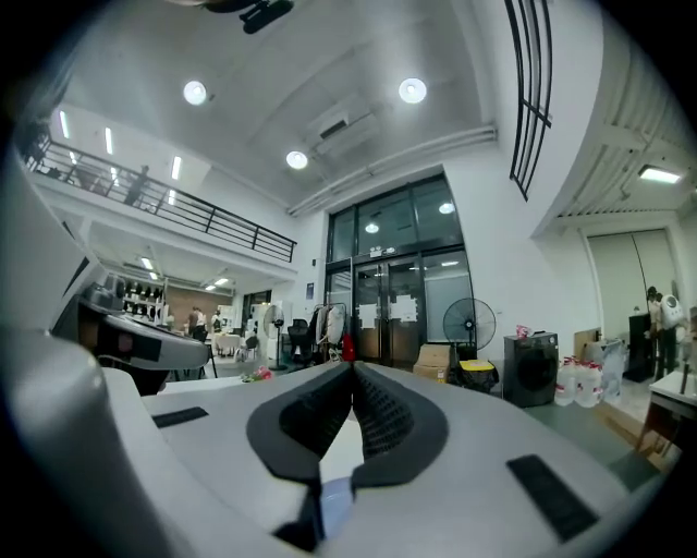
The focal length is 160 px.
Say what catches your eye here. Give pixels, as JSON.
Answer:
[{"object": "blue plate", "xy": [332, 507]}]

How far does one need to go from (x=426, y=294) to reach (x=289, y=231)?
17.219 feet

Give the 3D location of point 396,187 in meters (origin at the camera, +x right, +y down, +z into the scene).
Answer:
(1.310, -2.798, 4.463)

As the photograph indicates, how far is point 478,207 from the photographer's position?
2.868m

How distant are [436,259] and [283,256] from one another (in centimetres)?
488.6

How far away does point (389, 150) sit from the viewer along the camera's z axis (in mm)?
4165

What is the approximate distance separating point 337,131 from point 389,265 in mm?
3486

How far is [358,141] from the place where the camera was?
145.97 inches

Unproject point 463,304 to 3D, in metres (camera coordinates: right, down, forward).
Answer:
(2.039, 0.417, 2.722)

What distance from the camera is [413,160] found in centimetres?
378.2

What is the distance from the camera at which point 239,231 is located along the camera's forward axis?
423.1cm

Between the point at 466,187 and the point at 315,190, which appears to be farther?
the point at 315,190

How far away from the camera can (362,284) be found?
4477 millimetres

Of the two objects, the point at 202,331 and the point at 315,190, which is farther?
the point at 315,190

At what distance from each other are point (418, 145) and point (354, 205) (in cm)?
266.4

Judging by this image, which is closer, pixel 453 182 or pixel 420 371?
pixel 420 371

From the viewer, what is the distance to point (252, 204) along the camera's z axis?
4774 millimetres

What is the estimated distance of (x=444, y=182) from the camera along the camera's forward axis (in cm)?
370.7
